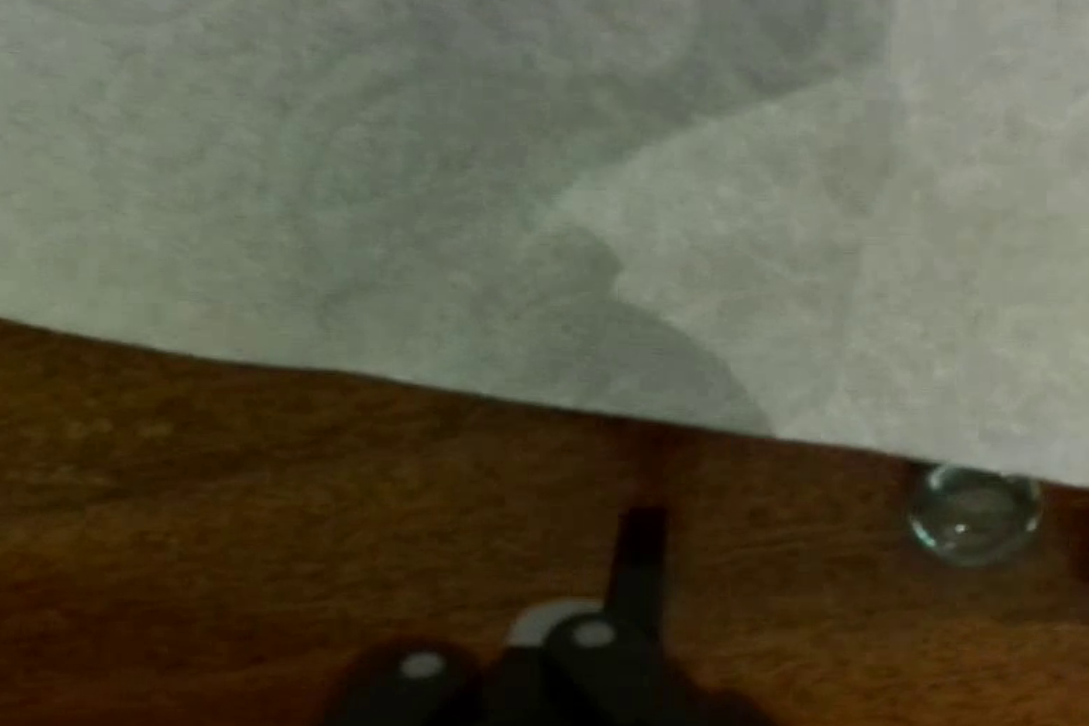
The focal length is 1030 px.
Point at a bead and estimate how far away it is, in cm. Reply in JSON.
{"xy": [974, 518], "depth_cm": 16.2}
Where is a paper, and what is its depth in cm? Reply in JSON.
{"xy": [487, 168], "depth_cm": 14.3}
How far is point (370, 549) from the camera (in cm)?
17.4
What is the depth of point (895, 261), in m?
0.14
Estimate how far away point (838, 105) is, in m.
0.14
